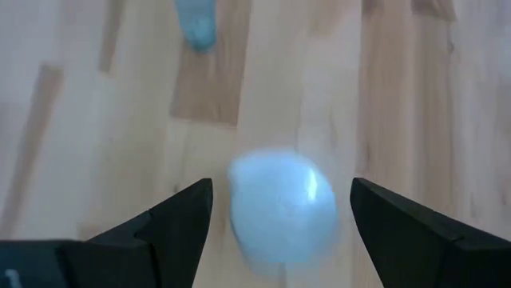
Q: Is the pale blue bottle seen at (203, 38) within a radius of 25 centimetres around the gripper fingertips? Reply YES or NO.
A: YES
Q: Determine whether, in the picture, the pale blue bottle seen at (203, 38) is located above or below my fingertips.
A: above
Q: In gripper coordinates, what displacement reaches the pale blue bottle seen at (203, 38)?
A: 4.9 centimetres left; 6.3 centimetres up; 10.1 centimetres forward
